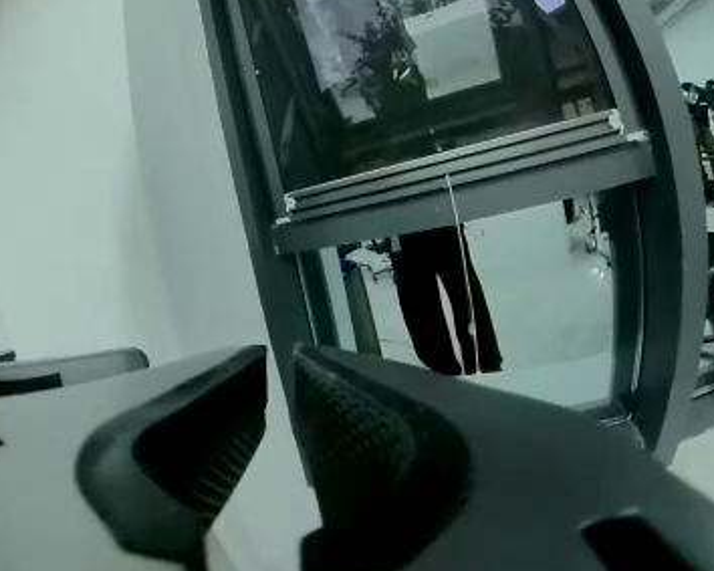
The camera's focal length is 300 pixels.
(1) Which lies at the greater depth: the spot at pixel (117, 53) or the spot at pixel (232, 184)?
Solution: The spot at pixel (232, 184).
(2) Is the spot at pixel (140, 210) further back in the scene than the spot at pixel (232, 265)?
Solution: No.
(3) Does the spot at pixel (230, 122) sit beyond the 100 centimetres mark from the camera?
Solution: No.
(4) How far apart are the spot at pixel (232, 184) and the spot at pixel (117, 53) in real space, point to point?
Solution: 33.3 centimetres.
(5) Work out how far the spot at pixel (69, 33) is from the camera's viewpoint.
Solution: 29.8 centimetres.
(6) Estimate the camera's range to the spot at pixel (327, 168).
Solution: 56.6 centimetres.
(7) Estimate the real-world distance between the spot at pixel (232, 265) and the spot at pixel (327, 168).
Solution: 26.6 centimetres.
